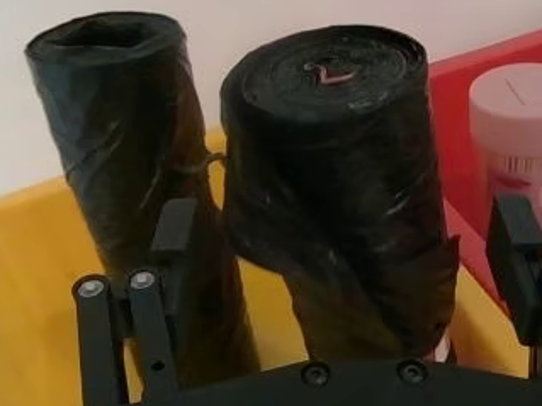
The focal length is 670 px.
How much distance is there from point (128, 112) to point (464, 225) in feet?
0.415

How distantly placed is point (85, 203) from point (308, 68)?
0.317 feet

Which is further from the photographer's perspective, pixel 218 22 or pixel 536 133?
pixel 218 22

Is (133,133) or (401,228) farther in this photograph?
(133,133)

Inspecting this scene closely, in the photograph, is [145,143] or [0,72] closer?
[145,143]

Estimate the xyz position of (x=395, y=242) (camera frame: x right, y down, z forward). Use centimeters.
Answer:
(3.0, 0.9, 15.8)

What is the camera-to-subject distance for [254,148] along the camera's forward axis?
0.486 ft

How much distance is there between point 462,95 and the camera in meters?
0.349

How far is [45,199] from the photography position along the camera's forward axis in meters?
0.330

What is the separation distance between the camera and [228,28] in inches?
15.25

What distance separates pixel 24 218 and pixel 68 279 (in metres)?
0.037

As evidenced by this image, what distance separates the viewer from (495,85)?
0.967 feet

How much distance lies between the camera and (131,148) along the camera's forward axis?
203mm

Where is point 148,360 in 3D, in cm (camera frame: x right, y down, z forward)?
(-2.3, 3.0, 13.2)

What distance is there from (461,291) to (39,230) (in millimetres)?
208

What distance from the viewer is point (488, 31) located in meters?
0.449

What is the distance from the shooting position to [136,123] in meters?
0.200

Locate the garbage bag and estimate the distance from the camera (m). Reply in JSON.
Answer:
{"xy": [328, 116], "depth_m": 0.136}
